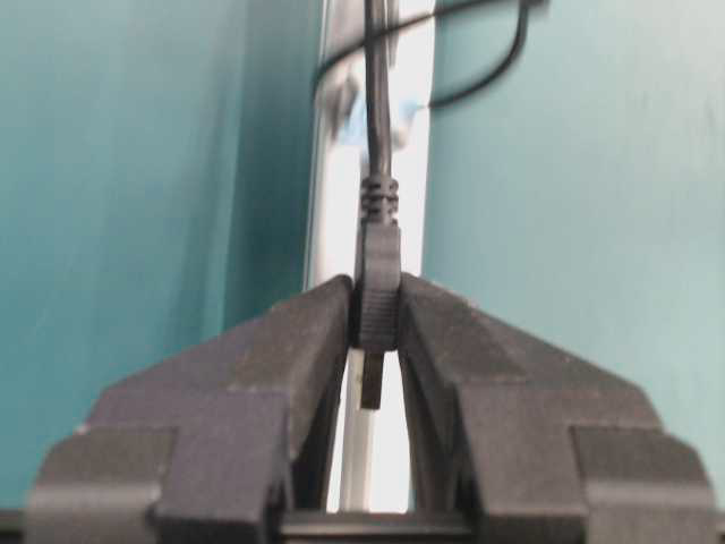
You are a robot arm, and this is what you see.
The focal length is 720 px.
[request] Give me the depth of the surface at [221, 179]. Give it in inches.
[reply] 8.4in
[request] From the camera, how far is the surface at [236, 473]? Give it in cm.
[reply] 6.7cm
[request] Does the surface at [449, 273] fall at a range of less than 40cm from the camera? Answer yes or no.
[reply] yes
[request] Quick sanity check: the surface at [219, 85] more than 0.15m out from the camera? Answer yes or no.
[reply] yes
